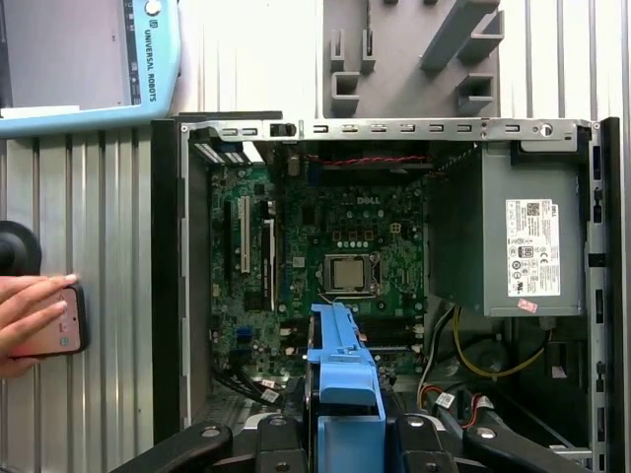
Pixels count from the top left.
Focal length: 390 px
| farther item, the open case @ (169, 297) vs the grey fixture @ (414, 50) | the grey fixture |
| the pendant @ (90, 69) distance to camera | 0.434 metres |
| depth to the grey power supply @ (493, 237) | 0.309 metres |
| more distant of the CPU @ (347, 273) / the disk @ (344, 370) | the CPU |
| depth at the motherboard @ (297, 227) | 0.448 metres |
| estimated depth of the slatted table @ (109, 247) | 0.463 metres |
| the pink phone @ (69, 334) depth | 0.449 metres |
